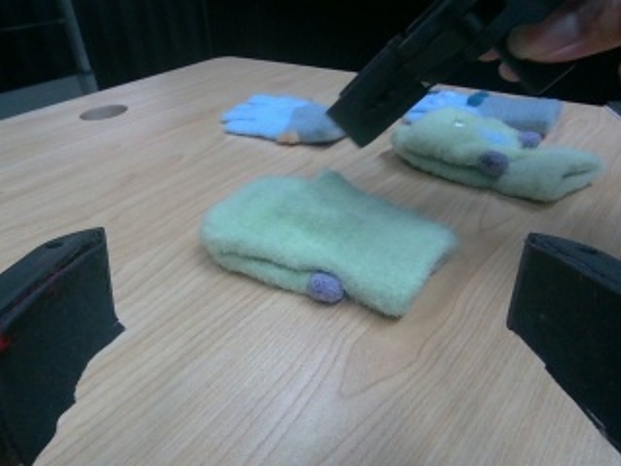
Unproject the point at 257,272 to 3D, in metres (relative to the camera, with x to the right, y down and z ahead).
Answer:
(-0.026, 0.019, 0.198)

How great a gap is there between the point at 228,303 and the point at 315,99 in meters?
0.30

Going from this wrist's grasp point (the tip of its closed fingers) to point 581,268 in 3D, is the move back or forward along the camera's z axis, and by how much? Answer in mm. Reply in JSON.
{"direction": "back", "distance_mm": 37}

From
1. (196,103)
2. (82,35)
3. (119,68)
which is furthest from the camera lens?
(119,68)

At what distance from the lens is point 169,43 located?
5.161ft

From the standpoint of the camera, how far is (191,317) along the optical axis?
0.18 metres

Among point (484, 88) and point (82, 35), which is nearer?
point (484, 88)

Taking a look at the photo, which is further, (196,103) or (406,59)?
(196,103)

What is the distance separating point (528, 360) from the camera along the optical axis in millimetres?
163

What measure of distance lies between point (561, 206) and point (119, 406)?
24.8cm

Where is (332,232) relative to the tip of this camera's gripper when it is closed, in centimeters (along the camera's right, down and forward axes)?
(1.1, -0.8, 9.0)

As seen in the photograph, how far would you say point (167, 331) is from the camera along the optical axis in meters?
0.17

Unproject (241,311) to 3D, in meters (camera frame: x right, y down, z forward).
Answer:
(-0.031, 0.035, 0.184)

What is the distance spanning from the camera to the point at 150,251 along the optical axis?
0.726ft

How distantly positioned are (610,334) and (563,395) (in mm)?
97

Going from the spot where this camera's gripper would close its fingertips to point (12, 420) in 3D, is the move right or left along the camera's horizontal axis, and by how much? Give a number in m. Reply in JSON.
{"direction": "left", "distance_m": 0.044}

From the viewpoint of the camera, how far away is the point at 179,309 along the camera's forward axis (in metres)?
0.18

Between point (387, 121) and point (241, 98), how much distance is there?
0.30m

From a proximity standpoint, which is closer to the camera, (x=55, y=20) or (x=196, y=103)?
(x=196, y=103)

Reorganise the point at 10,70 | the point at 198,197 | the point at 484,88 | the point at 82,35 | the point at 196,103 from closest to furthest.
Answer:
the point at 198,197, the point at 196,103, the point at 484,88, the point at 10,70, the point at 82,35

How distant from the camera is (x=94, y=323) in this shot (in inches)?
3.29

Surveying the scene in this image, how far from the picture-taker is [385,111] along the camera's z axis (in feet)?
0.60

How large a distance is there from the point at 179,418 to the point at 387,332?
8.6 centimetres

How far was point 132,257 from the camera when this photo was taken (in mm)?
217

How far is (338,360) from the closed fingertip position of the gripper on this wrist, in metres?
0.07

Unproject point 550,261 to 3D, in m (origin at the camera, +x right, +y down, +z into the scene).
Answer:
(0.045, 0.005, 0.083)

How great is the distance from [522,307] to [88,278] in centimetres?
8.9
